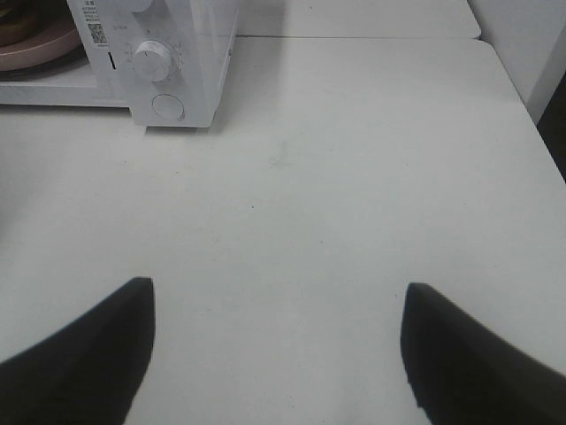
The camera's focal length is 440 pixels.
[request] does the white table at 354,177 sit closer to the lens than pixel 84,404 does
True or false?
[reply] False.
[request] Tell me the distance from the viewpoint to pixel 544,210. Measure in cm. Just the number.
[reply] 45.2
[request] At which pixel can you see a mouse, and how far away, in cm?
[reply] No mouse in this image.
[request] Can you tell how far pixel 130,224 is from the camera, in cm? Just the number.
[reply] 44.8
